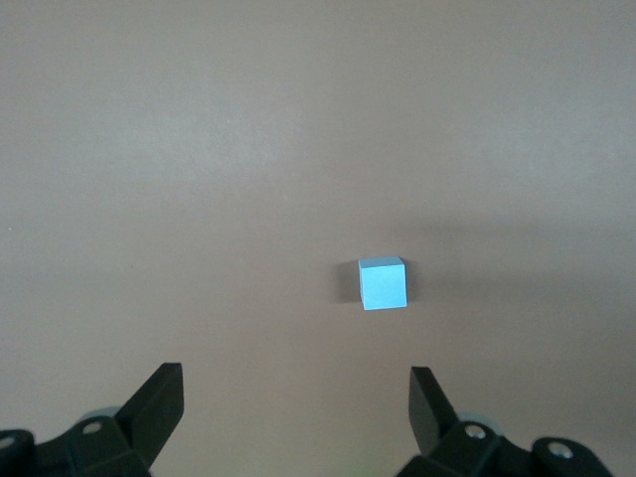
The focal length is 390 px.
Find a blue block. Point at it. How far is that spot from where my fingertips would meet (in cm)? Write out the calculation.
Where the fingertips would meet: pixel (296, 388), depth: about 16.4 cm
Blue block: pixel (383, 284), depth: about 54.2 cm
Forward = object depth - fingertip depth = 54.2 - 16.4 = 37.8 cm
Right of the fingertips: about 9.7 cm
Down from the fingertips: about -0.3 cm
Straight-line distance = sqrt(forward^2 + right^2 + down^2) = sqrt(37.8^2 + 9.7^2 + (-0.3)^2) = 39.0 cm
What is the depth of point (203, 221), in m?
0.599
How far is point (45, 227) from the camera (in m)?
0.607
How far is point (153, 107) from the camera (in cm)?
57.5
